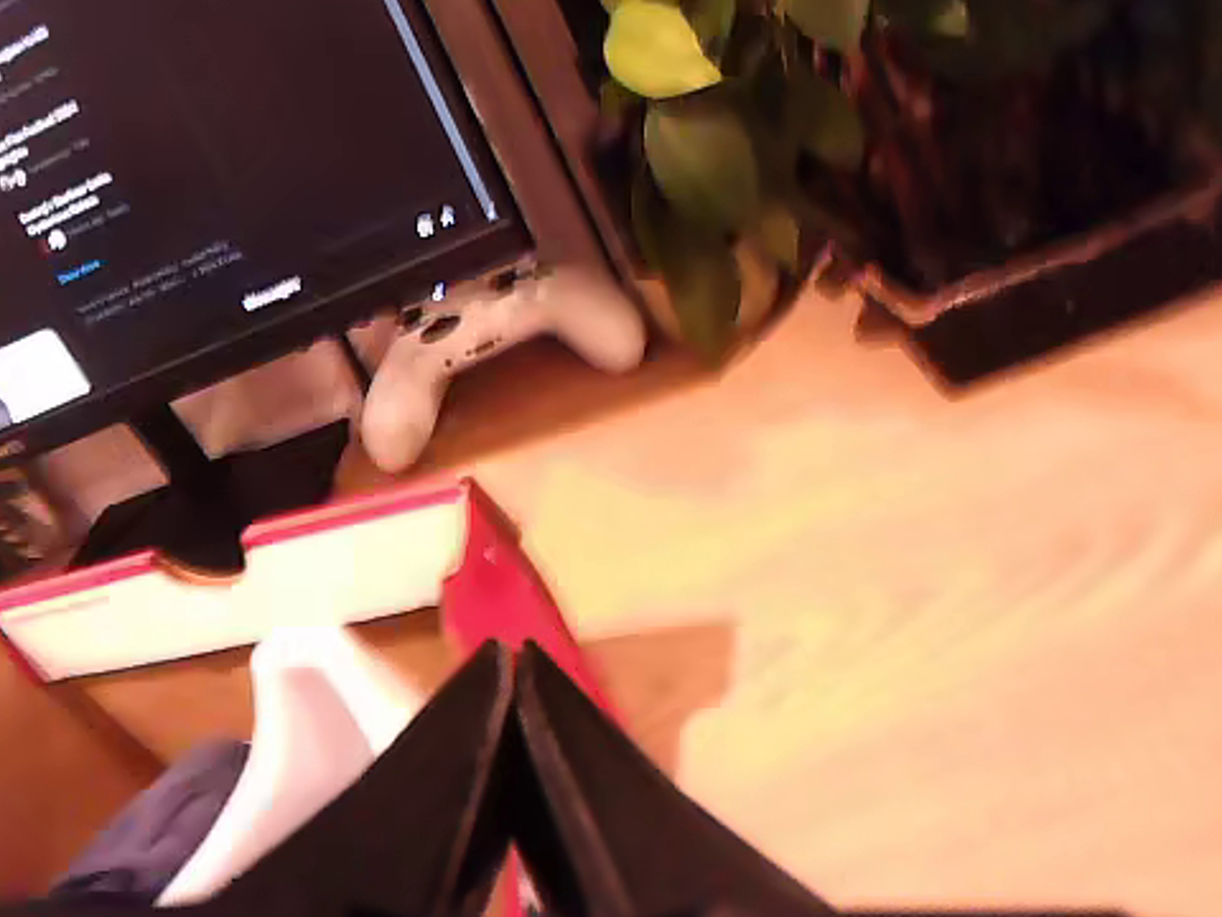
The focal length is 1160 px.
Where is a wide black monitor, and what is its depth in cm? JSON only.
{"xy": [64, 115], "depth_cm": 46.7}
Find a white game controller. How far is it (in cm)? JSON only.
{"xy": [518, 306], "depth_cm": 59.7}
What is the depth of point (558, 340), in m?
0.65
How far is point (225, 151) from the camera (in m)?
0.46
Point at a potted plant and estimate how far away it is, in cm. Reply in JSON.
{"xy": [966, 52], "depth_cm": 40.1}
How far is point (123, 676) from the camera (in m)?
0.41
